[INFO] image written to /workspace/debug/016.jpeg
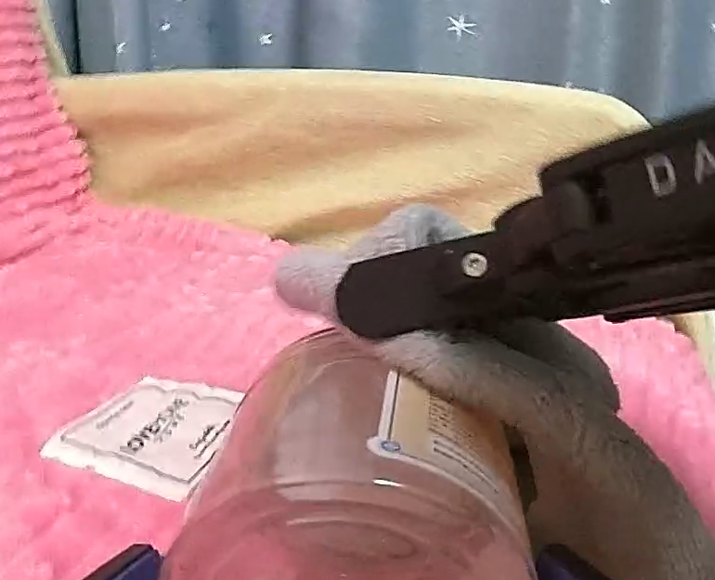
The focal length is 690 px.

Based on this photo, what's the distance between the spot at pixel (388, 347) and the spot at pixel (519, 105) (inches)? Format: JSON {"value_in": 17.2}
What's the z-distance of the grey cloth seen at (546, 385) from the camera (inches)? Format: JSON {"value_in": 5.1}
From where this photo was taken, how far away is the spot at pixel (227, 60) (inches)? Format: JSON {"value_in": 31.0}
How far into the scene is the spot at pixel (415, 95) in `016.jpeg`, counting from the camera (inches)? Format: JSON {"value_in": 21.5}
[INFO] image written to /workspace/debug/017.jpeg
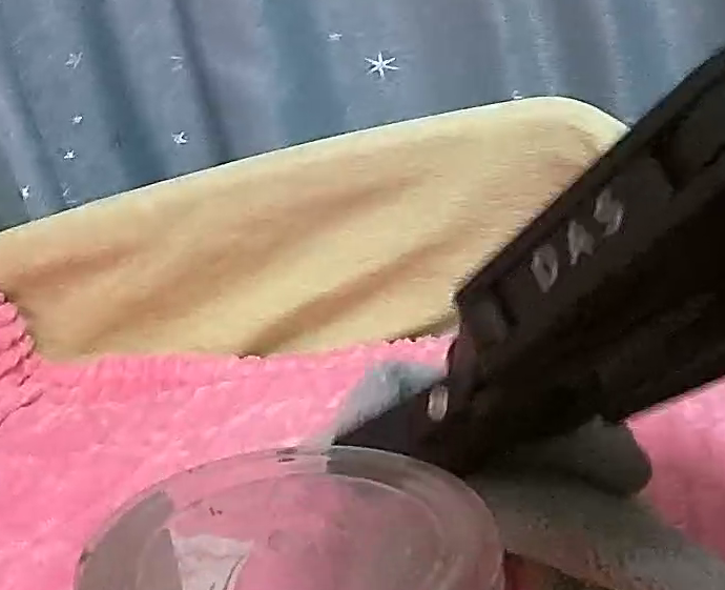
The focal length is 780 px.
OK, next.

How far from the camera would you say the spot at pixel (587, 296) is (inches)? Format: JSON {"value_in": 4.4}
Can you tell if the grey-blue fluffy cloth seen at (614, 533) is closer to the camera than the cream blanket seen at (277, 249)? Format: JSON {"value": true}
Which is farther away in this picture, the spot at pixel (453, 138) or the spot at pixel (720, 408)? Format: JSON {"value": "spot at pixel (453, 138)"}
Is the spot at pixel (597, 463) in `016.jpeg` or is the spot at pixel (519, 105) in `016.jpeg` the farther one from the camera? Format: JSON {"value": "spot at pixel (519, 105) in `016.jpeg`"}
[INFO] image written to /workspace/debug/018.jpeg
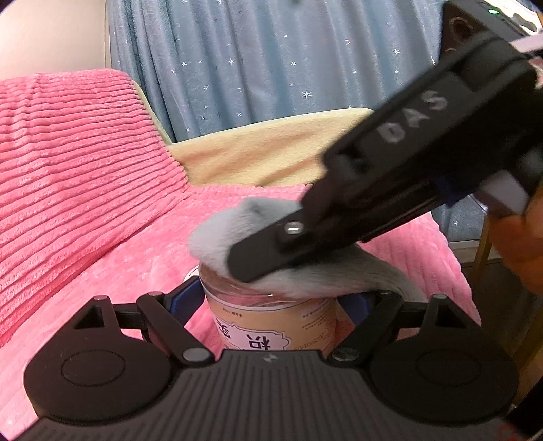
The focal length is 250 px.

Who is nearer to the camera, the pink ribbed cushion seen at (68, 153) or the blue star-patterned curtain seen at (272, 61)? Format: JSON {"value": "pink ribbed cushion"}
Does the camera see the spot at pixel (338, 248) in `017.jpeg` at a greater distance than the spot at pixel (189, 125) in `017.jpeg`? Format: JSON {"value": false}
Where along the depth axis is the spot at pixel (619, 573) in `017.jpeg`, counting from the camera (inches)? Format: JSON {"value_in": 6.0}
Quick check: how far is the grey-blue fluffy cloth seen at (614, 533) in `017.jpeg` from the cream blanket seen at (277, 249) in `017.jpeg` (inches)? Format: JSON {"value_in": 18.2}
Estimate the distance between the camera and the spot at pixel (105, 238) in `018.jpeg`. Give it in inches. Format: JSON {"value_in": 14.9}
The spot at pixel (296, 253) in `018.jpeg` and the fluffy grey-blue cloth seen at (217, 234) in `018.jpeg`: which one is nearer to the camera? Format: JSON {"value": "spot at pixel (296, 253) in `018.jpeg`"}
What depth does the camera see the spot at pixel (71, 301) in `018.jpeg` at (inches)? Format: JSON {"value_in": 9.9}
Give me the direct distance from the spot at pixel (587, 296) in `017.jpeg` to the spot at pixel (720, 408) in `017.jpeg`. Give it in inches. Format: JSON {"value_in": 11.7}
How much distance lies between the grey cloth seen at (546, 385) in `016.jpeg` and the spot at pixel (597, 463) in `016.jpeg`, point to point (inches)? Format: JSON {"value_in": 0.7}
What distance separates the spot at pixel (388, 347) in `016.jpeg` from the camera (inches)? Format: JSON {"value_in": 5.2}
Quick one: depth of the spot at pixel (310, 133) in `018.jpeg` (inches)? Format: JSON {"value_in": 20.1}
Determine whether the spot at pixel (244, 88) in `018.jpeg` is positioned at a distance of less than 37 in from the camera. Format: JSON {"value": true}
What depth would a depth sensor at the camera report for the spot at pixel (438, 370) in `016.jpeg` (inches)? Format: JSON {"value_in": 5.1}
